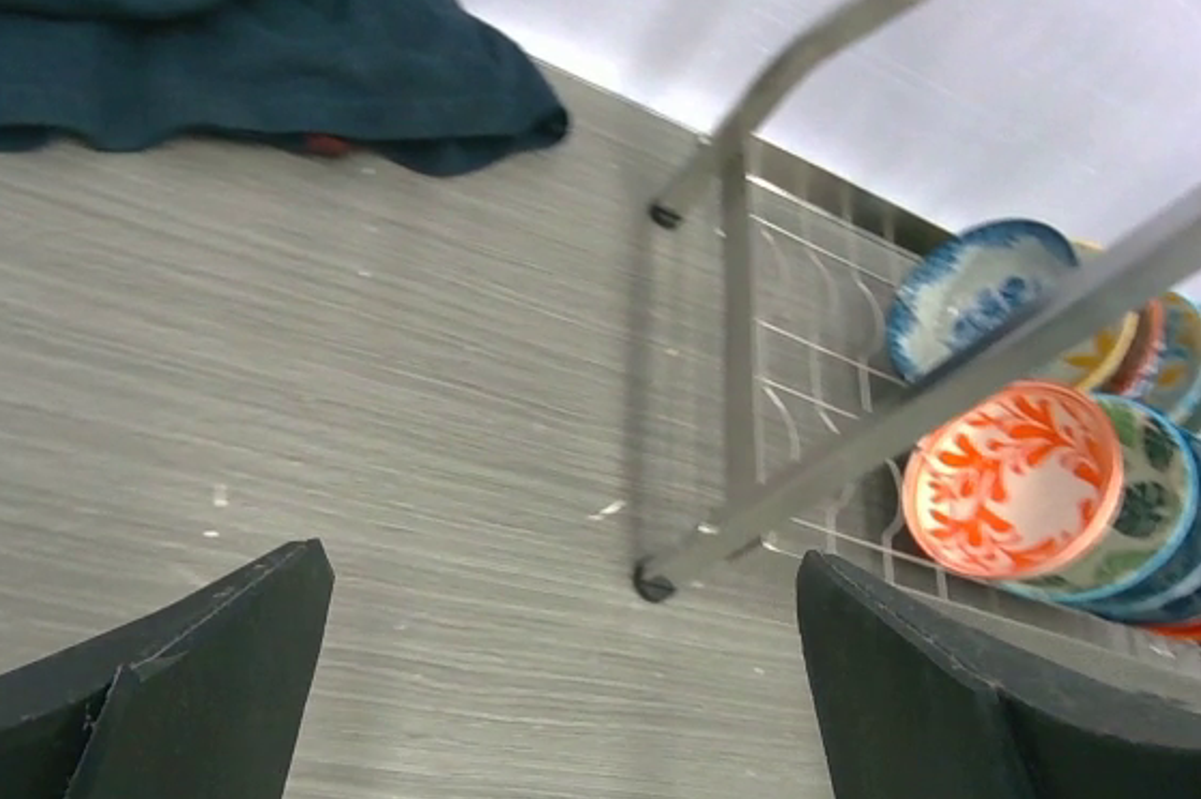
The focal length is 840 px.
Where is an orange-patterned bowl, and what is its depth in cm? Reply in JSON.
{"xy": [1015, 486], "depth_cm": 48.5}
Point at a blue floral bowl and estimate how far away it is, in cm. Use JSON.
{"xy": [995, 269], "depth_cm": 54.0}
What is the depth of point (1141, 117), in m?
0.624
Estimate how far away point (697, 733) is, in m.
0.403
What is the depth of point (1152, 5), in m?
0.553
